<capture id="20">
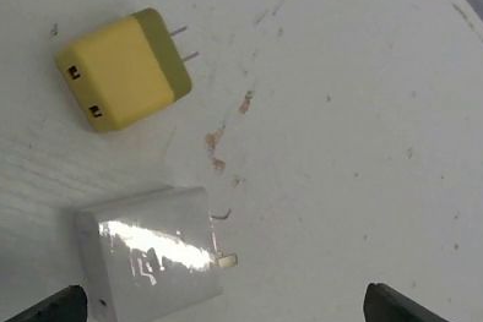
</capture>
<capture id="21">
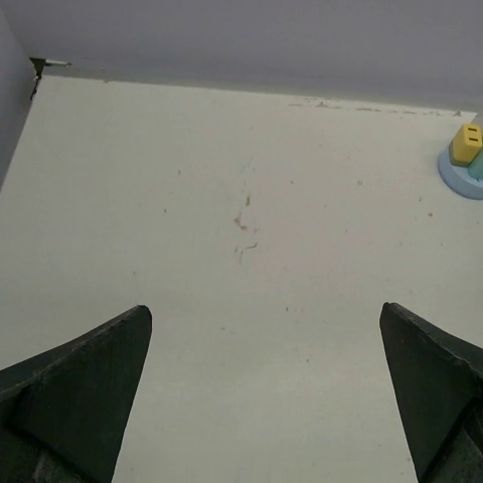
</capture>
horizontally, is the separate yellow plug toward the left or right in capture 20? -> Left
